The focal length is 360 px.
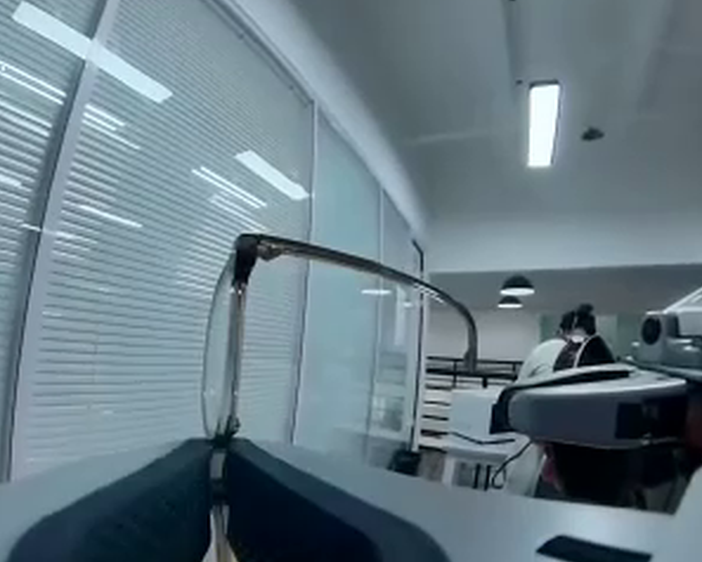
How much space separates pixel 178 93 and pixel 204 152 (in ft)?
0.618

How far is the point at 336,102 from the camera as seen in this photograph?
1.863 m

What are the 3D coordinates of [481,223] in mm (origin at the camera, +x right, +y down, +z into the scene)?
(1491, -636, 4222)

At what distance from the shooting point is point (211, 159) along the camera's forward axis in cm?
96.8

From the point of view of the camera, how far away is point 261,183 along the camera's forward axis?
121.0 centimetres

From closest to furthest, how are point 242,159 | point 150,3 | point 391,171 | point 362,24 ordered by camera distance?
point 150,3, point 242,159, point 362,24, point 391,171

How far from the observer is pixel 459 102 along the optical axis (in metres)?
3.240

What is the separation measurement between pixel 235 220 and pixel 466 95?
292.2 centimetres

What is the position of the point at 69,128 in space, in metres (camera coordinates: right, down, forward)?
(-0.545, -0.321, 0.529)

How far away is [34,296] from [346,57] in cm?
229.3

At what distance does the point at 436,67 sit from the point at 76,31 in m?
2.896

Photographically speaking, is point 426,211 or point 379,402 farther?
point 426,211

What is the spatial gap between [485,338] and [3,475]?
6713 mm

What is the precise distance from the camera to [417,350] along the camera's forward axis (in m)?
3.886

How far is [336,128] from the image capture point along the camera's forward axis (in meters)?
1.899

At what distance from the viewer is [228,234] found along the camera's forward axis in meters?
1.040

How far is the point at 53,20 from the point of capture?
467 mm

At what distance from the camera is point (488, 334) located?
6.408 metres

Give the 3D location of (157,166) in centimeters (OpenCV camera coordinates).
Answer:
(-46.8, -29.5, 77.3)

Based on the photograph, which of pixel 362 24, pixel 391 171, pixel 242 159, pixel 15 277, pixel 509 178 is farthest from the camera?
pixel 509 178

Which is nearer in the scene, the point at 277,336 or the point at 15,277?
the point at 15,277

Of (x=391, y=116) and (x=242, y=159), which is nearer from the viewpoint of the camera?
(x=242, y=159)

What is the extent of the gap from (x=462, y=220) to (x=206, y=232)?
3768mm
